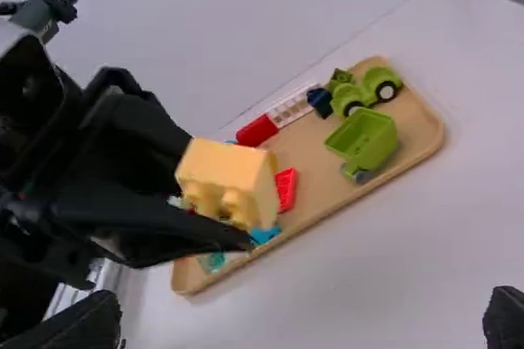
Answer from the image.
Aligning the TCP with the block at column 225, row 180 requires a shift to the left.
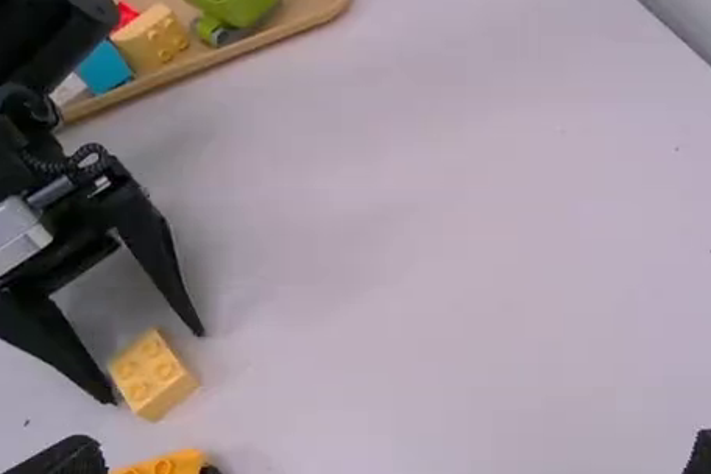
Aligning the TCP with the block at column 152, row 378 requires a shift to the left.
